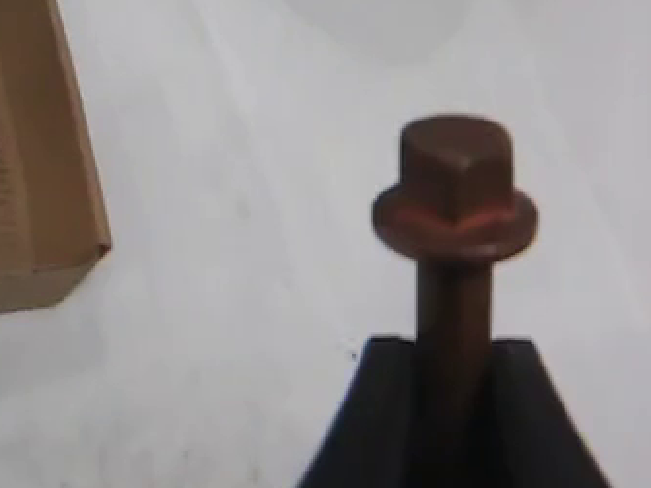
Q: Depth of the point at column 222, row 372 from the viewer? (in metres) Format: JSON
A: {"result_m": 0.397}
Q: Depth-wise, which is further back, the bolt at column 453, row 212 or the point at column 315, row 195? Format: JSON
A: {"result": "point at column 315, row 195"}
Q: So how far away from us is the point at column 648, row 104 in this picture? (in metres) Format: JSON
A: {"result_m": 0.546}
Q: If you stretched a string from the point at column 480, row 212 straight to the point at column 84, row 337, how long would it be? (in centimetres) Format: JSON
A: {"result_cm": 28.9}
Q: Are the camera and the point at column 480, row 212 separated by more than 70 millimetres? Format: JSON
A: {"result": true}
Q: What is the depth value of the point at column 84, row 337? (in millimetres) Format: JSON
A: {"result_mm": 367}
